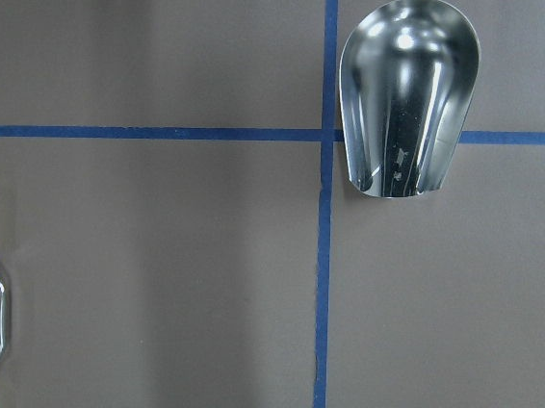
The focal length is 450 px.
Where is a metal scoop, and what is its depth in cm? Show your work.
Location: (408, 65)
Opposite edges: (342, 57), (472, 87)
Size in the image = sqrt((472 - 342)^2 + (87 - 57)^2) = 133 px
Real size: about 9.6 cm
Distance from the camera = focal length * real size / size in the image = 450 * 9.6 / 133 = 32.5 cm
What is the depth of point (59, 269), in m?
0.39
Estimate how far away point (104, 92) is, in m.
0.38
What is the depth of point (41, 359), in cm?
39.4
